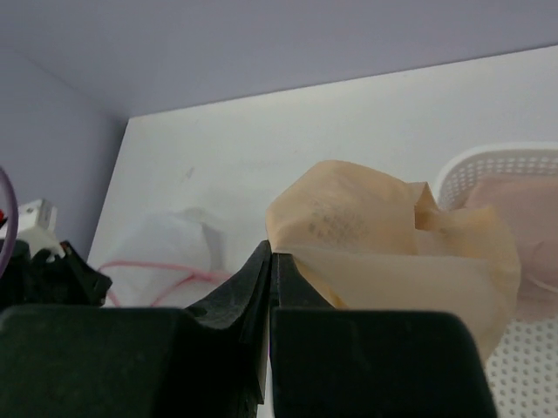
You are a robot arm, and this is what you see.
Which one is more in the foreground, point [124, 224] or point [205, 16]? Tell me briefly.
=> Should be point [205, 16].
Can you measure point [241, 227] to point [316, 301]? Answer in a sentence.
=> The distance is about 563 mm.
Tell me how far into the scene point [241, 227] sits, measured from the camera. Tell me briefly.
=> Approximately 639 mm.
